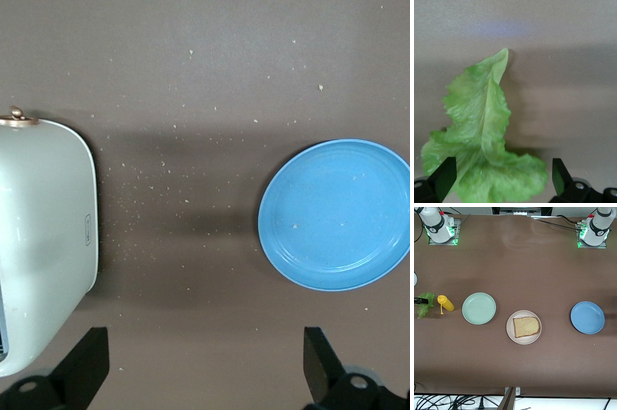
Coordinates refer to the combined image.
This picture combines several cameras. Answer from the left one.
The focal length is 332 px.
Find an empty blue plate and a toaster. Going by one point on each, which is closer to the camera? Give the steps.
Empty blue plate: at (342, 213), depth ≈ 41.6 cm
Toaster: at (29, 222), depth ≈ 26.9 cm
Comparison: 26.9 < 41.6
Answer: toaster
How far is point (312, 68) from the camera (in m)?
0.365
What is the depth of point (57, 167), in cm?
31.2
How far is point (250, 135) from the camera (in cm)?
39.0
